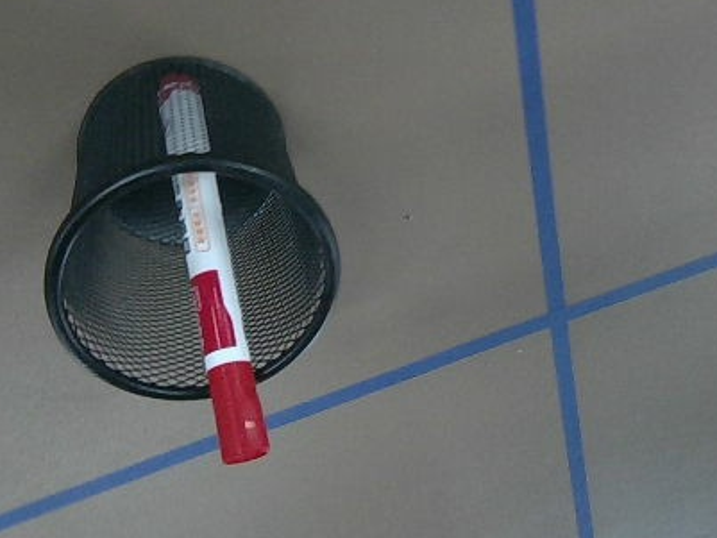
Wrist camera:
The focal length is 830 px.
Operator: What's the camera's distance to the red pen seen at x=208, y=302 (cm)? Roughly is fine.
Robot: about 25 centimetres
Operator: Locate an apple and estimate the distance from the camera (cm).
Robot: I don't see any apple in this image.
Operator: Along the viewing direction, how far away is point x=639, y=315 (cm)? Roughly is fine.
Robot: about 46 centimetres
